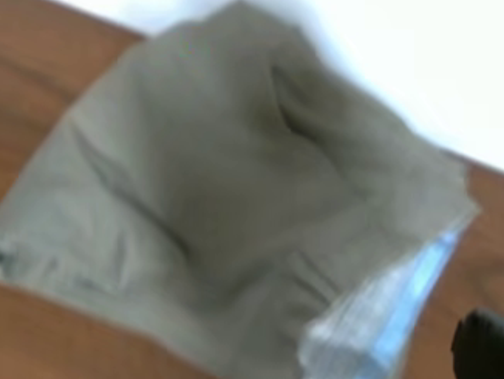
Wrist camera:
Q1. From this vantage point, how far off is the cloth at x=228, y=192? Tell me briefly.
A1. From the lens, the cloth at x=228, y=192 is about 34.8 cm away.

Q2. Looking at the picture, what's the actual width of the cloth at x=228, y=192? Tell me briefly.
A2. Measured across, the cloth at x=228, y=192 comes to 24.1 cm.

